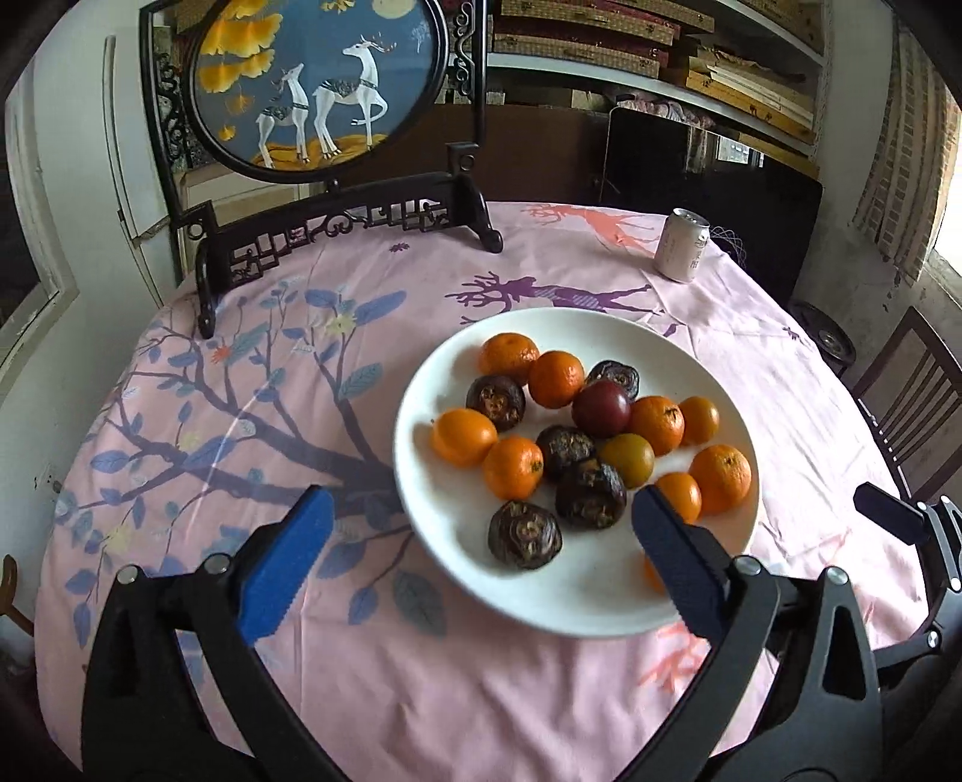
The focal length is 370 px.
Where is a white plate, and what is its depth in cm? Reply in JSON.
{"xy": [433, 542], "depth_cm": 17.0}
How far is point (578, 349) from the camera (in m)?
0.302
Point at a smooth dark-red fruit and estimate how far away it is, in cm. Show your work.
Pixel: (600, 406)
Endpoints: (583, 431), (623, 390)
Apparent size = sqrt((623 - 583)**2 + (431 - 390)**2) = 57 px
Actual size ~ 3.7 cm
Depth = focal length * actual size / apparent size = 370 * 3.7 / 57 = 24.0 cm
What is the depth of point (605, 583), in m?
0.179
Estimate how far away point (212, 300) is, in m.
0.342
